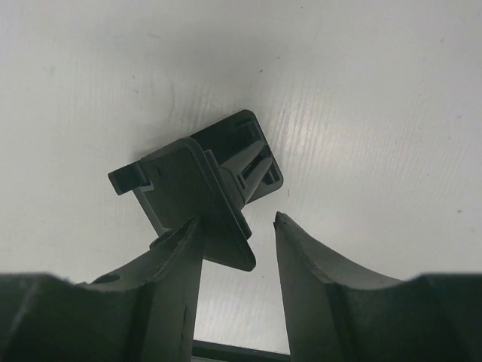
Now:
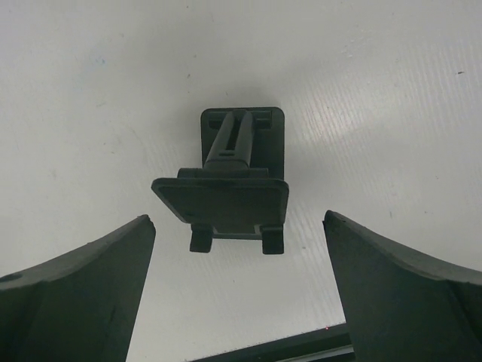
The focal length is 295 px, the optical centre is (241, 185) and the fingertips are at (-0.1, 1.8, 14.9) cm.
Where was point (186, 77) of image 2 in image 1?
[258, 71]
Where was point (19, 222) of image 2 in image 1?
out of view
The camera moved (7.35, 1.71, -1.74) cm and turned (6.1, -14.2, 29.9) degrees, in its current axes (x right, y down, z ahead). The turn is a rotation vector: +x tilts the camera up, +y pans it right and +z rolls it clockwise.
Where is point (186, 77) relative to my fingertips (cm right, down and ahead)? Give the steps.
Match in image 1: (258, 71)
Lens distortion: small
With the camera's turn undone = (258, 71) rotated by (-6.1, 14.2, -29.9) degrees = (277, 91)
Disparity in x = 277 - 186 = 91 px
Pixels from centre = 277 - 241 = 36 px
Depth = (focal length * move right - pixels from centre * move ahead) / disparity = (295 * 7.35 - 36 * (-1.74)) / 91 = (2168.25 - (-62.64)) / 91 = 2230.89 / 91 = 24.5 cm
Right of the camera = (x - centre x) * depth / focal length = (186 - 241) * 24.5 / 295 = -4.6 cm
Down from the camera = (y - centre y) * depth / focal length = (77 - 185) * 24.5 / 295 = -9.0 cm
Offset = (right, down, depth) - fingertips = (-4.6, -9.0, 24.5) - (-0.1, 1.8, 14.9) = (-4.5, -10.8, 9.6) cm
Would closing now pinch that exact spot? no
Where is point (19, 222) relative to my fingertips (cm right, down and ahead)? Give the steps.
Match in image 1: out of view, so can't triangulate
Depth: about 29.5 cm
Right of the camera: about -22.6 cm
Down from the camera: about 3.8 cm
Offset = (right, down, depth) - fingertips = (-22.6, 3.8, 29.5) - (-0.1, 1.8, 14.9) = (-22.5, 2.0, 14.6) cm
Would closing now pinch that exact spot? no
